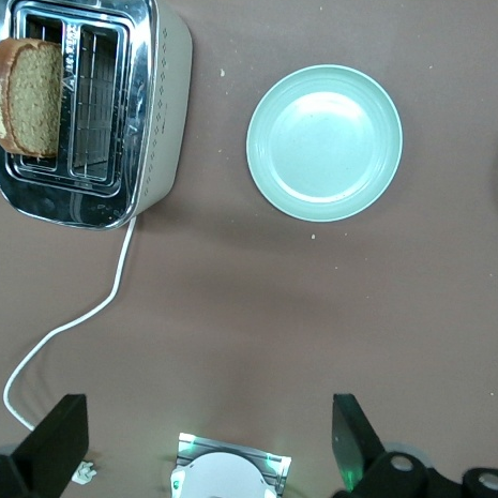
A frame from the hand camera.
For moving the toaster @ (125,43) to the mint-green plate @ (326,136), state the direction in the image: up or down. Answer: down
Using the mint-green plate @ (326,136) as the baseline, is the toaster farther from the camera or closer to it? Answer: closer
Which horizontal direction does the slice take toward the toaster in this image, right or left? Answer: right
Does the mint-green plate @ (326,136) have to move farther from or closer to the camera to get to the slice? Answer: closer
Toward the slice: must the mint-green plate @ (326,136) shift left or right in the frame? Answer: left
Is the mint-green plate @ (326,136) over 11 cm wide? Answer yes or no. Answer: Yes.
